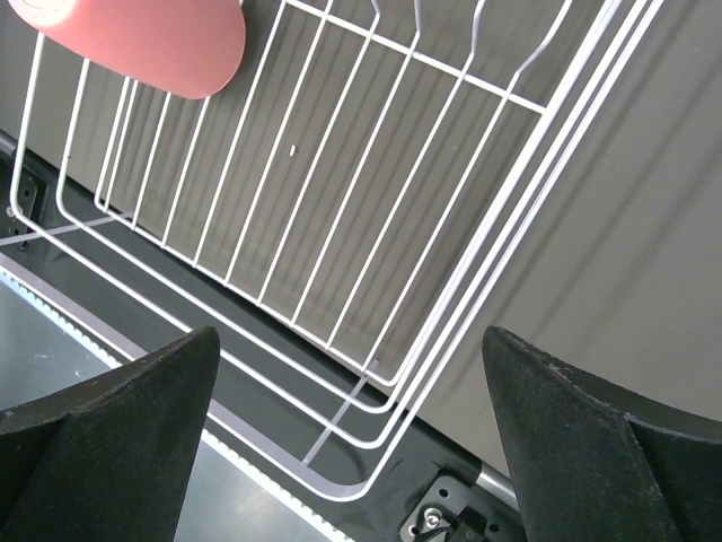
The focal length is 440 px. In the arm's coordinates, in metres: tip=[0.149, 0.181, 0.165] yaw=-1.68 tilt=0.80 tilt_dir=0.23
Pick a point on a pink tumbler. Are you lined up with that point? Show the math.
Pink tumbler: at (178, 45)
Spot straight below the gripper: (427, 276)
Gap right in the picture ~ -0.128 m
Gap up in the picture ~ 0.131 m
Picture right, in the arm's axes = (cos(yaw), sin(yaw)) = (cos(-1.68), sin(-1.68)) = (-0.109, -0.994)
Picture up, in the arm's axes = (-sin(yaw), cos(yaw)) = (0.994, -0.109)
Move = gap right * picture right + gap up * picture up = -0.128 * (-0.109, -0.994) + 0.131 * (0.994, -0.109) = (0.144, 0.113) m
Goal = tip + move = (0.149, 0.181) + (0.144, 0.113) = (0.293, 0.294) m
Distance to move = sqrt(0.144**2 + 0.113**2) = 0.183 m
Lined up (within 0.02 m)? 0.183 >= 0.02, so no
